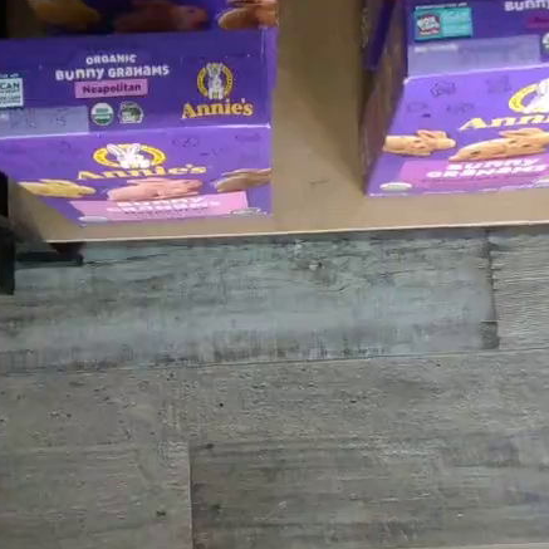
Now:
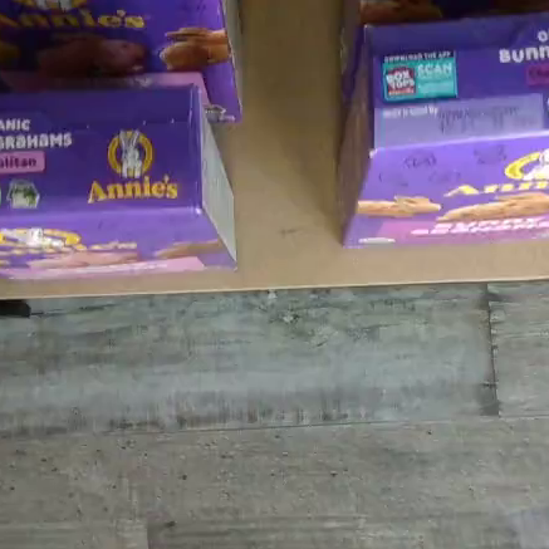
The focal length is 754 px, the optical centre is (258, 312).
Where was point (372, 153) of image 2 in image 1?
[406, 81]
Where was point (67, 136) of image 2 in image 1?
[165, 67]
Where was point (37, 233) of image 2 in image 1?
[134, 149]
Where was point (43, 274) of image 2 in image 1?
[112, 210]
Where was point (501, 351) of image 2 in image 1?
[501, 293]
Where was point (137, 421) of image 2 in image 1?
[179, 356]
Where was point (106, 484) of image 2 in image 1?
[152, 411]
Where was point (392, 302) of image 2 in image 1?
[405, 251]
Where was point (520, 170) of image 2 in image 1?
[521, 102]
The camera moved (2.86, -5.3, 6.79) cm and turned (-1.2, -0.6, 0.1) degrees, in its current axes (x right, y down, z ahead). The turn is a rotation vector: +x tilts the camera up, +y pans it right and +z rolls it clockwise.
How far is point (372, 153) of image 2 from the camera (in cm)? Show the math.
Same point in image 1: (406, 81)
Lens distortion: small
With the camera's turn undone = (406, 81) rotated by (1.2, 0.6, -0.1) degrees = (415, 63)
Shift in y = 63 - 153 = -90 px
Pixels from centre = 63 - 312 = -249 px
Depth = (focal length · move down - pixels from centre · move ahead) / shift = (754 · (-5.3) - (-249) · 6.79) / (-90) = (-3996.2 - (-1690.71)) / (-90) = -2305.49 / (-90) = 25.6 cm
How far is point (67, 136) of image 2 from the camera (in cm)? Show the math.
Same point in image 1: (165, 67)
Lens distortion: small
With the camera's turn undone = (165, 67) rotated by (1.2, 0.6, -0.1) degrees = (172, 50)
Shift in x = 172 - 67 = 105 px
Pixels from centre = 172 - 258 = -86 px
Depth = (focal length · move right - pixels from centre · move ahead) / shift = (754 · 2.86 - (-86) · 6.79) / 105 = (2156.44 - (-583.94)) / 105 = 2740.38 / 105 = 26.1 cm
